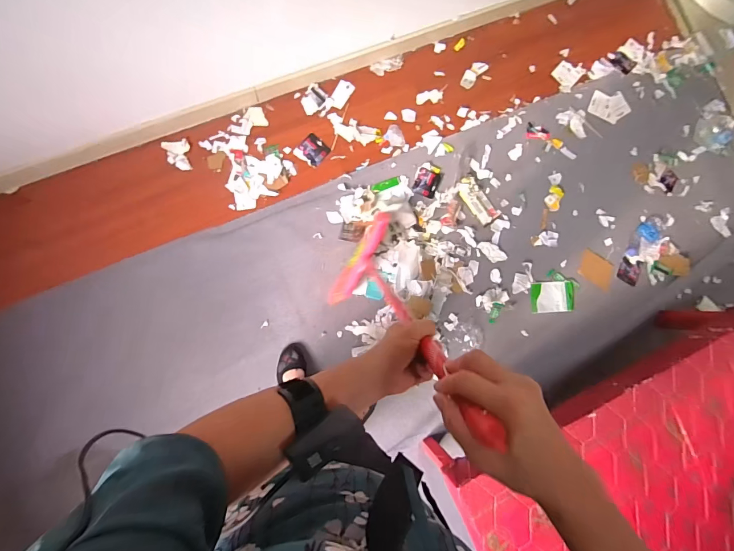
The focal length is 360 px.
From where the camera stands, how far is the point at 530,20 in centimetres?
156.4

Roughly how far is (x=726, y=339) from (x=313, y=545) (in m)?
1.519

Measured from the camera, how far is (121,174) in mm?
1283

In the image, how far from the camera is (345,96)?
1400mm

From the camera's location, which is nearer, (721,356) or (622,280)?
(721,356)

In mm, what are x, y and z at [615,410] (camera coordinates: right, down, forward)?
(743, 405, 1082)

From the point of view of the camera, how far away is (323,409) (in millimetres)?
366

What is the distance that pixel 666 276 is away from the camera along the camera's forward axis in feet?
5.193

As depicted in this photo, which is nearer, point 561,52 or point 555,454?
point 555,454

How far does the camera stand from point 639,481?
3.551 feet

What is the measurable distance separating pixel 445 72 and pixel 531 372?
128.4 cm

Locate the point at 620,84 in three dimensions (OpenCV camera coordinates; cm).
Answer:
(113.6, -85.7, 162.2)

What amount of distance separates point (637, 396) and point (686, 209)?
1.048 meters

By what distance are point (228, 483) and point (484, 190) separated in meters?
1.410

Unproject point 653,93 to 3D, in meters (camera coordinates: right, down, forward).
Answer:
(1.296, -0.824, 1.638)

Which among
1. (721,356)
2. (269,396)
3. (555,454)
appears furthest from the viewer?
(721,356)

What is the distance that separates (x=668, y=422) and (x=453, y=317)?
0.721m

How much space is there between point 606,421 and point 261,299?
116.7 cm

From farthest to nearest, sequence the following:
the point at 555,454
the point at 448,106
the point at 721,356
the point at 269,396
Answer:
the point at 448,106 > the point at 721,356 > the point at 269,396 > the point at 555,454

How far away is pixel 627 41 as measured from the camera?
1649mm

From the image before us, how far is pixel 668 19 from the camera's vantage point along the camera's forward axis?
171.4cm

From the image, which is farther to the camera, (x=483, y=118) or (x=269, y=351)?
(x=483, y=118)

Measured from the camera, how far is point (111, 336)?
1189 millimetres
